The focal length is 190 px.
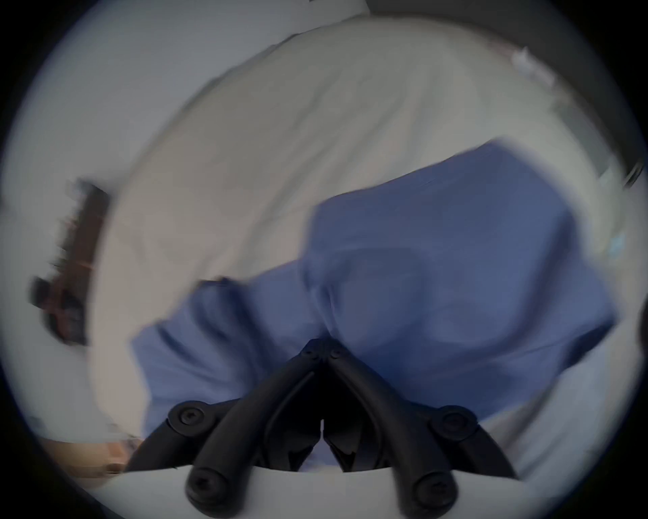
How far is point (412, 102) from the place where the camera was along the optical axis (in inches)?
6.97

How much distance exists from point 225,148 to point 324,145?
12.5 centimetres

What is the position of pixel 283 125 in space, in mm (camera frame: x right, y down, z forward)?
(-47, -157, 185)

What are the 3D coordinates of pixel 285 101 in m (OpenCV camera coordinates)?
(-0.055, -0.224, 0.206)

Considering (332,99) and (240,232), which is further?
(332,99)

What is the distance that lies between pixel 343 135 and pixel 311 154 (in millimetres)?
41

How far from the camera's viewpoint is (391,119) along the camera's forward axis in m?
0.168

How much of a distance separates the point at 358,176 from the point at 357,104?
0.402 ft

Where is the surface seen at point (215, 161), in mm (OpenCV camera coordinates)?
(-129, -116, 183)

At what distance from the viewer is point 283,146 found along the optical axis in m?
0.172

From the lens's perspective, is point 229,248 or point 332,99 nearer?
point 229,248

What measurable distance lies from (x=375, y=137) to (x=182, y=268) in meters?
0.225

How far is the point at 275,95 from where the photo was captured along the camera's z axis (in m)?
0.218

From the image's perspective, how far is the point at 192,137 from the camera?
0.724 feet

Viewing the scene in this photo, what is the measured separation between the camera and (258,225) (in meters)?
0.156

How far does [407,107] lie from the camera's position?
6.84 inches

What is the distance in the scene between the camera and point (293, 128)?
0.180 m

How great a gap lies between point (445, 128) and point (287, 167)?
188 mm

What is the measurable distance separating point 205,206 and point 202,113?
0.279 m

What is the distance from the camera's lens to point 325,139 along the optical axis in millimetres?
167
